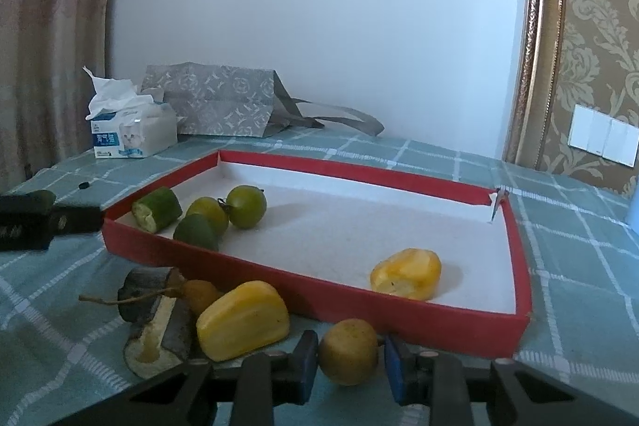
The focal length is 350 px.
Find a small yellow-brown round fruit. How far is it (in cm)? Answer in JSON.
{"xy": [347, 354], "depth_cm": 13.2}
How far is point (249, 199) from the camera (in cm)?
27.4
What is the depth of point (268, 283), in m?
0.196
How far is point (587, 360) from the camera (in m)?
0.185
